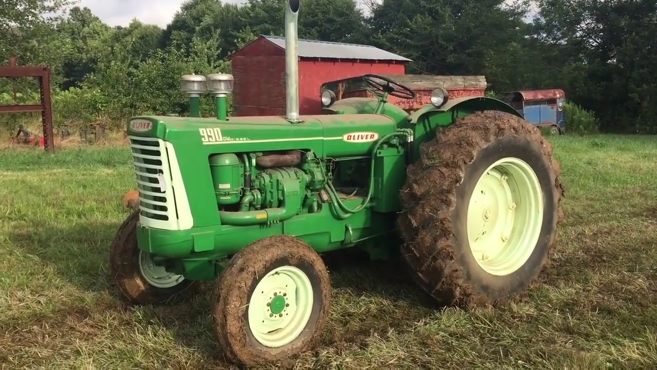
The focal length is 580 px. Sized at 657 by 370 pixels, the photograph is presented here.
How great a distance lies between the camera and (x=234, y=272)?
9.56 ft

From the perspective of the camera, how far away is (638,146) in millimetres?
14258

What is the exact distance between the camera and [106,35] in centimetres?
4447

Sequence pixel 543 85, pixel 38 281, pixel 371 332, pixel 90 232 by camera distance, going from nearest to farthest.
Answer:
pixel 371 332, pixel 38 281, pixel 90 232, pixel 543 85

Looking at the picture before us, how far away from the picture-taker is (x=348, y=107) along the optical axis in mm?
4383

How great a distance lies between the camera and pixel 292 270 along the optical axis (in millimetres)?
3129

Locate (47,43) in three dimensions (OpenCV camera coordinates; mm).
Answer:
(-10005, -5044, 20656)

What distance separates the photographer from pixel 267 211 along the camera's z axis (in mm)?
3381

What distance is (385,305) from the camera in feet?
12.6

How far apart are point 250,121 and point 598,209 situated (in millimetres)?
4738

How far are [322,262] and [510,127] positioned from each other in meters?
1.63

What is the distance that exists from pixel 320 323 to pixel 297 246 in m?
0.46

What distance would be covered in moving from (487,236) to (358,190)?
1.02m

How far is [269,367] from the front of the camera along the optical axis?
296 centimetres

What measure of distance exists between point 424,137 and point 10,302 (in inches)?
119

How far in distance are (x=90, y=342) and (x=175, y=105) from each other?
690 inches

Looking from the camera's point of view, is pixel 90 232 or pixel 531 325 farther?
pixel 90 232

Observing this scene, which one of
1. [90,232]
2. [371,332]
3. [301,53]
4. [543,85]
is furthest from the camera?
[543,85]

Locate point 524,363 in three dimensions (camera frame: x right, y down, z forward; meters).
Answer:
(1.01, 0.92, 2.98)

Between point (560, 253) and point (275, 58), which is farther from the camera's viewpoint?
point (275, 58)

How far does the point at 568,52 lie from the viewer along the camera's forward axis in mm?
28062

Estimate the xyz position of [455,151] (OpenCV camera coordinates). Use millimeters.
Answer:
(792, -210, 3625)

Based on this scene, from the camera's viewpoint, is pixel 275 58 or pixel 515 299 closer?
pixel 515 299
